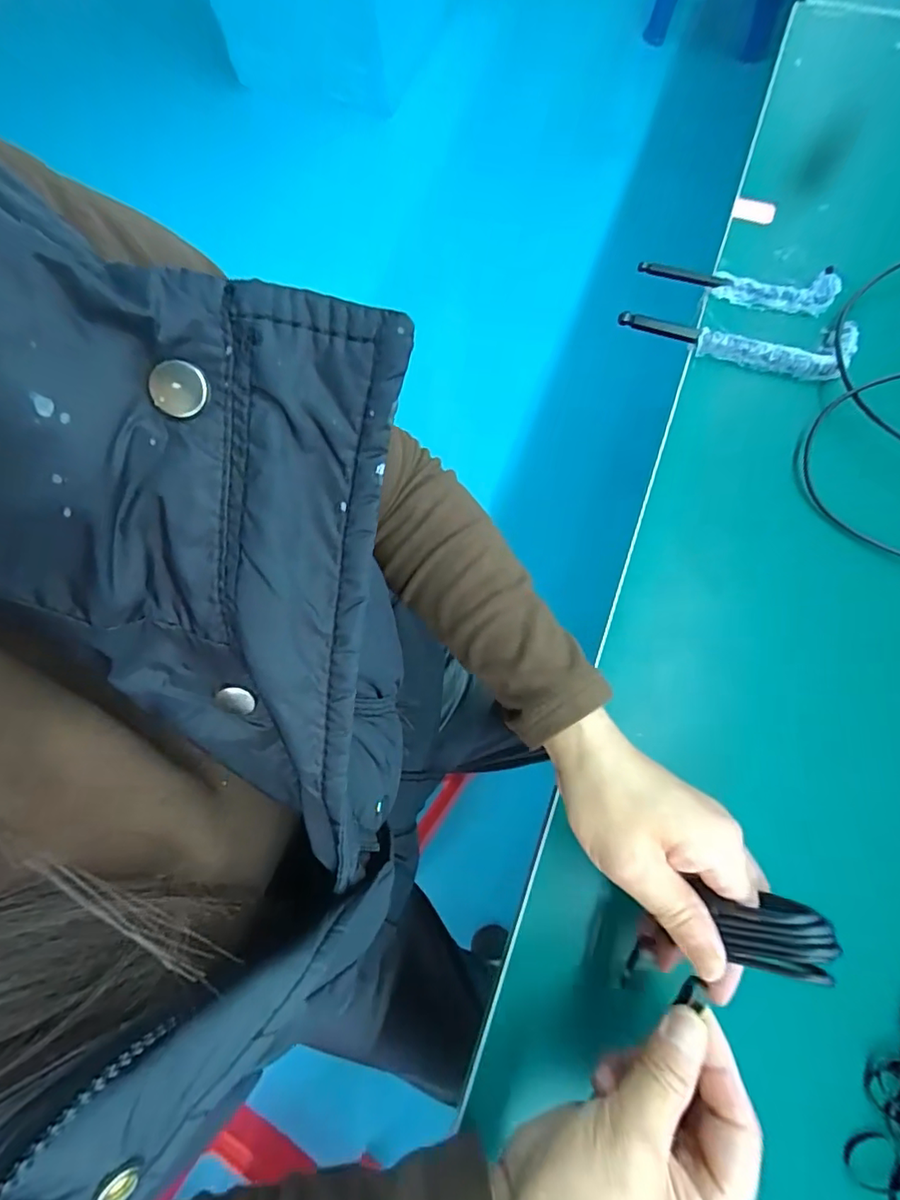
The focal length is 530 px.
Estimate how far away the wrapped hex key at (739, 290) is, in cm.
44.9
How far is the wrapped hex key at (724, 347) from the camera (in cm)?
43.0
